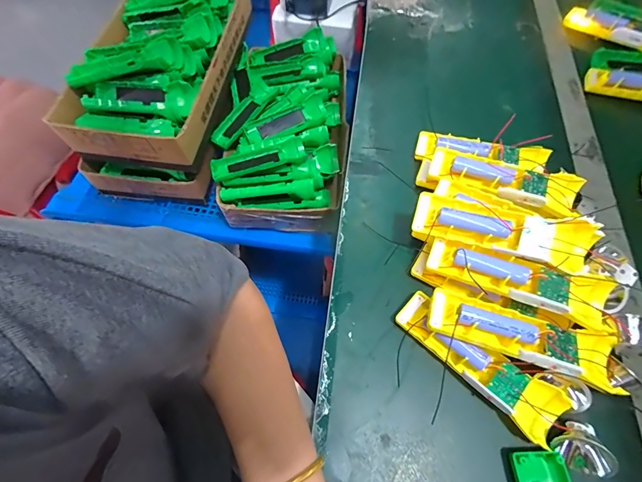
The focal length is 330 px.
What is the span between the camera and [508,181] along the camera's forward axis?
37.1 centimetres

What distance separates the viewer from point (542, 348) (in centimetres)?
29.6

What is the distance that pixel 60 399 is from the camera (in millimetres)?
131

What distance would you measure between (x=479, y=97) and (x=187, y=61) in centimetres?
46.5

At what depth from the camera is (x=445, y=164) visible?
0.39m

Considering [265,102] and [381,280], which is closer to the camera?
[381,280]

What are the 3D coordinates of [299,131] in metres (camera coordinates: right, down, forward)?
(-0.040, -0.201, 0.610)

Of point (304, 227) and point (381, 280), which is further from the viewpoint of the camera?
point (304, 227)

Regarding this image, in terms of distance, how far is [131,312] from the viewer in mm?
175

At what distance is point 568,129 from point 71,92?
0.75 meters

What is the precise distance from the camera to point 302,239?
0.64 metres

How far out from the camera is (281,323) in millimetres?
1083

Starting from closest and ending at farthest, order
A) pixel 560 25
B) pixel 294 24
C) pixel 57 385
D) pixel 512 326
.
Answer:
1. pixel 57 385
2. pixel 512 326
3. pixel 560 25
4. pixel 294 24

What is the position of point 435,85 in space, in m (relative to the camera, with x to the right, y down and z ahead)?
(0.177, -0.241, 0.517)

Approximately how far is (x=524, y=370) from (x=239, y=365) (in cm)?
25.3

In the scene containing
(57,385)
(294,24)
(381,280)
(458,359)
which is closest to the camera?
(57,385)

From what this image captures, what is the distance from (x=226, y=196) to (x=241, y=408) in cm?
40.4

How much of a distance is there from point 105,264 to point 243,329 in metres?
0.12

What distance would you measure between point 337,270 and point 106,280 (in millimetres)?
255

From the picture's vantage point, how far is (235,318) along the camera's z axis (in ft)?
0.84

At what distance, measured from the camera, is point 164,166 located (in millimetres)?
553

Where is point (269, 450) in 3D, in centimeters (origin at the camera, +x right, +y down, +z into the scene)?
(-3.4, 13.8, 22.0)

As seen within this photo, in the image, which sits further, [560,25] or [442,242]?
[560,25]
